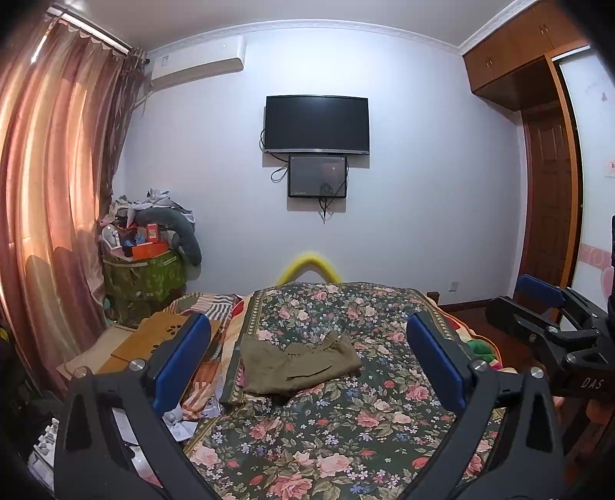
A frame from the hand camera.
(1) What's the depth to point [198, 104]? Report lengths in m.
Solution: 1.488 metres
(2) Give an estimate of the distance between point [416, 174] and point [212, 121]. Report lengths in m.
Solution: 1.628 metres
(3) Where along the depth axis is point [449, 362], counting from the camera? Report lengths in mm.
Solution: 75 millimetres
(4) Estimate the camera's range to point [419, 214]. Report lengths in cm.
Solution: 168.7 centimetres
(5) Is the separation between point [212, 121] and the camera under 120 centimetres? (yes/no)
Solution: No
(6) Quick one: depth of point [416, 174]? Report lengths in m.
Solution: 1.620 metres
